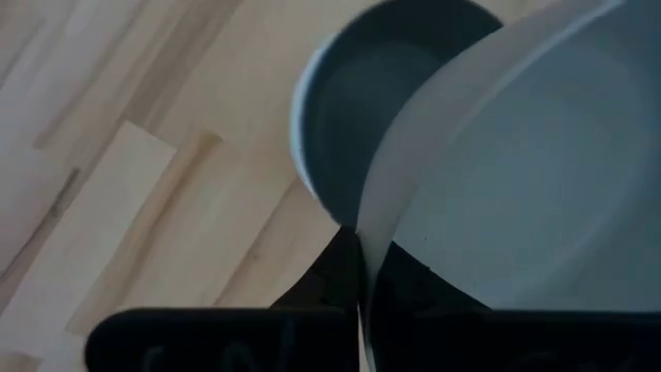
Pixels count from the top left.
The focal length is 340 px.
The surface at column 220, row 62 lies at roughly 26.0cm from the camera.
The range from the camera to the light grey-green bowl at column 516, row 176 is 13.1cm.
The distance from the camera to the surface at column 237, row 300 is 30.9cm.
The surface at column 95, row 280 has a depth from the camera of 27.1cm.
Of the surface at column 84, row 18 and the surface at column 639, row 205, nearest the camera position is the surface at column 639, row 205.
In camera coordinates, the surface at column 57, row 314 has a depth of 26.8cm.
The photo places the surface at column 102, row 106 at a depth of 24.5cm.
